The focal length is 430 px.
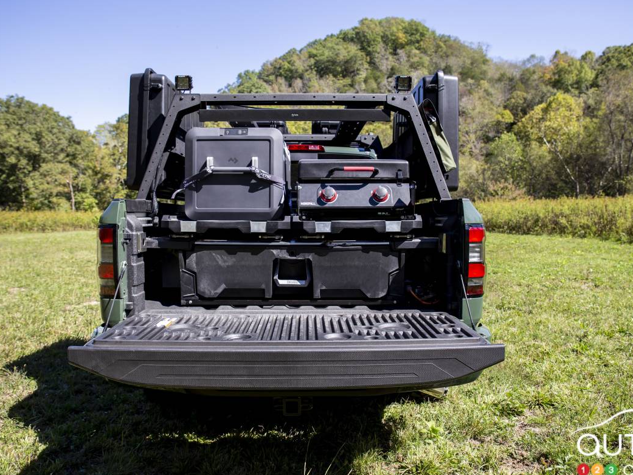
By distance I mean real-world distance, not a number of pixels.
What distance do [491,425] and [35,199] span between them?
155 feet

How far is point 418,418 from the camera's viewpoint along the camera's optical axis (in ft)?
10.2

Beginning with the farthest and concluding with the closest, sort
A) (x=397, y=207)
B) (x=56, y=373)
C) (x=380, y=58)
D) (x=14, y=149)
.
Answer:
(x=380, y=58), (x=14, y=149), (x=56, y=373), (x=397, y=207)

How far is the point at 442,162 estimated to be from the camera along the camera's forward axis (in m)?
3.09

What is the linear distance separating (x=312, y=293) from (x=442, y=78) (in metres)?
1.91

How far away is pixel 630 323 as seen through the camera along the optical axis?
5.14 m

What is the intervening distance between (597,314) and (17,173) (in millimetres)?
47881

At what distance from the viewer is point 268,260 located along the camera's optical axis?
9.31ft

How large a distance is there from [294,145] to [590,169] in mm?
33605

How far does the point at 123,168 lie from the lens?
149 ft

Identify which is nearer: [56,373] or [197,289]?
[197,289]

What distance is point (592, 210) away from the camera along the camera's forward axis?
51.3ft

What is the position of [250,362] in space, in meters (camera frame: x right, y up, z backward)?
(-0.30, -0.56, -1.90)

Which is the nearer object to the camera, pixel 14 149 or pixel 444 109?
pixel 444 109

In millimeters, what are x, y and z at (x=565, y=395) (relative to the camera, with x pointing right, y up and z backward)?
(1960, -1242, -3376)

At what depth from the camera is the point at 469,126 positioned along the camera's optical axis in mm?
45119

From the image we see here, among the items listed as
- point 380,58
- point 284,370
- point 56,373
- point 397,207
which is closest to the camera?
point 284,370

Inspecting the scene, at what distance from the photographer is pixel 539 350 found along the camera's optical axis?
4379 mm

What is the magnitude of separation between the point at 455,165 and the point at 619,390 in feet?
7.32

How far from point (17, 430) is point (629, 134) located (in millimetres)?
35361

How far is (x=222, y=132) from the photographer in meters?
2.92

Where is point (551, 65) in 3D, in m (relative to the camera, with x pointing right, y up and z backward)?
(38.78, 28.37, -70.69)

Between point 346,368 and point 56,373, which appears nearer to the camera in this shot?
point 346,368
